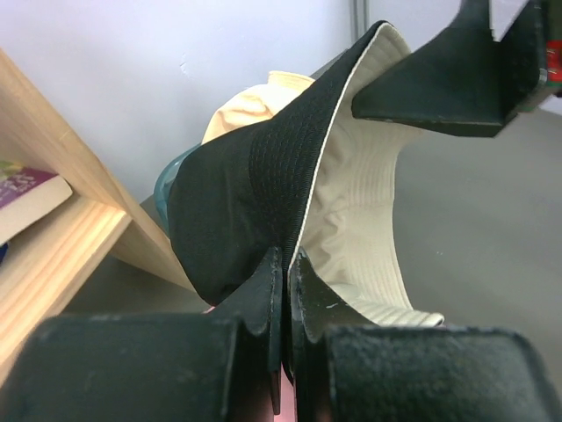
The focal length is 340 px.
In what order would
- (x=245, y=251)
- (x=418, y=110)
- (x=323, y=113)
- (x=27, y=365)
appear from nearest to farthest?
(x=27, y=365) → (x=323, y=113) → (x=245, y=251) → (x=418, y=110)

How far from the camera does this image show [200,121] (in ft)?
2.15

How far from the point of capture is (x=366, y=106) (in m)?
0.19

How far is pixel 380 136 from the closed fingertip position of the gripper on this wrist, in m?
0.11

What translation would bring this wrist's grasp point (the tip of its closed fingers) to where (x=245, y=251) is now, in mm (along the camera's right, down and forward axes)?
(-20, -1, 13)

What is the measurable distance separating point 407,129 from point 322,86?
87 millimetres

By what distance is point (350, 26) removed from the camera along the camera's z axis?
0.80 meters

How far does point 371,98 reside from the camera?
192mm

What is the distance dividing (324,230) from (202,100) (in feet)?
1.66

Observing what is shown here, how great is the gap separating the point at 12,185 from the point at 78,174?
0.08m

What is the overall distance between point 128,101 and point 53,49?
11.9 centimetres

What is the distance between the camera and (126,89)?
53.3cm

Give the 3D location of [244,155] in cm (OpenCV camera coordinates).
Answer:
(-2.0, -2.8, 17.1)

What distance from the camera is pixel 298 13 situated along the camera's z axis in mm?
681

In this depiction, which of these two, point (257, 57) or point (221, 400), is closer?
point (221, 400)

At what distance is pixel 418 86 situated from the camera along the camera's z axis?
193mm

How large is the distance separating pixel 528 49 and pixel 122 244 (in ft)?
1.54

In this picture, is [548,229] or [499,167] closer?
[548,229]

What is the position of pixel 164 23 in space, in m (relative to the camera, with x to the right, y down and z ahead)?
(-0.186, -0.290, 0.523)

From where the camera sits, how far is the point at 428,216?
505 millimetres

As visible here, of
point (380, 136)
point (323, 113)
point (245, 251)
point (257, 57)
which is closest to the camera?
point (323, 113)

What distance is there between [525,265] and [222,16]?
0.60 meters

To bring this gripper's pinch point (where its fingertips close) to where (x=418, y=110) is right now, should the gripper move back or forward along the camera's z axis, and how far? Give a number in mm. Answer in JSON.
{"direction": "forward", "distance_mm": 40}

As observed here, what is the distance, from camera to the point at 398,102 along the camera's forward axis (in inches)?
7.52

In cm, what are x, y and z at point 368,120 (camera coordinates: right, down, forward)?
(4.9, -5.4, 20.3)

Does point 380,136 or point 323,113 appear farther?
point 380,136

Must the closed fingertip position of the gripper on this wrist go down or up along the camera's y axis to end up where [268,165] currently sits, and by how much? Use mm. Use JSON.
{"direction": "up", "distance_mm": 39}
